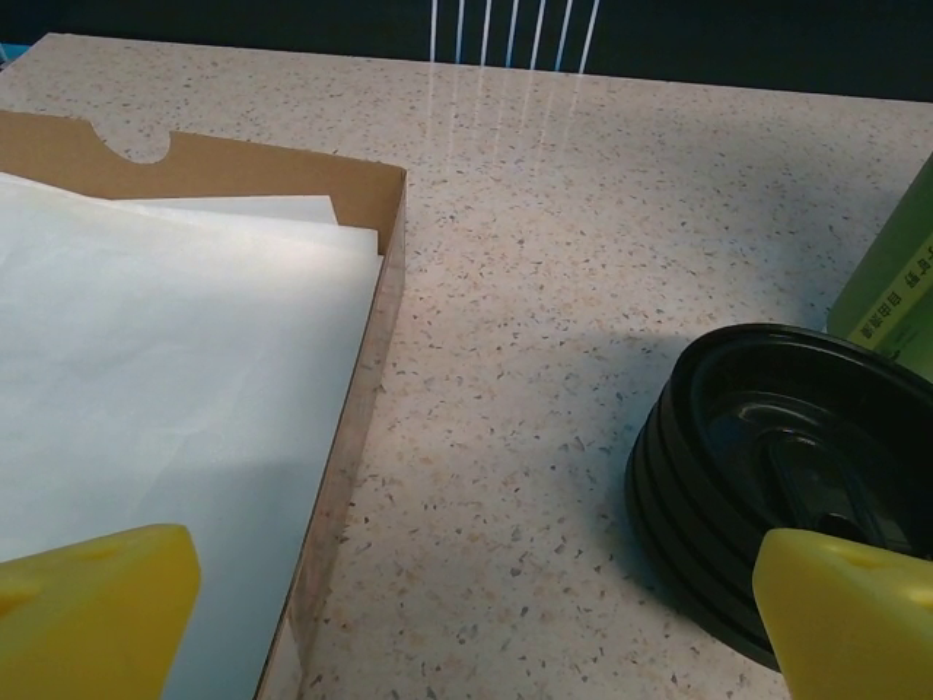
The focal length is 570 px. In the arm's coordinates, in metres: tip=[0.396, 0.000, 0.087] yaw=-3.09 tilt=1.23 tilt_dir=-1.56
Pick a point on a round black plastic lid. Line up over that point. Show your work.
Round black plastic lid: pixel (787, 483)
Going straight down, the gripper lands at: (443, 678)
Offset right in the picture ≈ 0.087 m
Offset up in the picture ≈ 0.039 m
Picture right, in the arm's axes = (cos(yaw), sin(yaw)) = (cos(-3.09), sin(-3.09)) = (-0.999, -0.052)
Picture up, in the arm's axes = (-sin(yaw), cos(yaw)) = (0.052, -0.999)
Move = offset right · picture right + offset up · picture up = 0.087 · (-0.999, -0.052) + 0.039 · (0.052, -0.999) = (-0.085, -0.043) m
New position = tip + move = (0.396, 0.000) + (-0.085, -0.043) = (0.311, -0.043) m
Length of the move = √((-0.085)² + (-0.043)²) = 0.095 m
Lined up before moving (within 0.02 m)? 0.095 ≥ 0.02, so no
